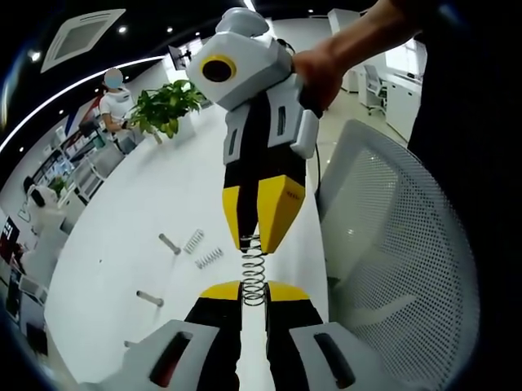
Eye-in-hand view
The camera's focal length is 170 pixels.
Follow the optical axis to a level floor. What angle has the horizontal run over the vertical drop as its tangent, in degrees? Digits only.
47
